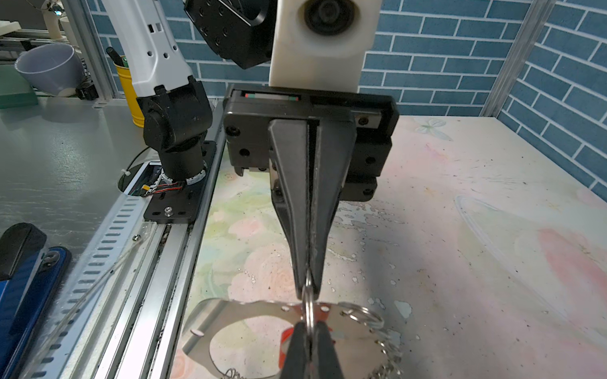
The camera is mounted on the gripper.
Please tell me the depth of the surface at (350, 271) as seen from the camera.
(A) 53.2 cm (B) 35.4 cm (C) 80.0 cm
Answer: B
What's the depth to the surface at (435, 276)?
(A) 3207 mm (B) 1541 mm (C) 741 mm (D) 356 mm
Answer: D
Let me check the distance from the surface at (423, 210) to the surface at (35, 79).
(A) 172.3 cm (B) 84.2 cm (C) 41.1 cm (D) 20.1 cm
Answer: B
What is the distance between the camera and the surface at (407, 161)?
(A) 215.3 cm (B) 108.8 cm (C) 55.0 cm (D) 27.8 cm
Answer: C
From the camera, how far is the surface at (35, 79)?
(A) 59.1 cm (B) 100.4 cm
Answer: A
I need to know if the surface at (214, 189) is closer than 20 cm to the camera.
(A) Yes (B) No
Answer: B
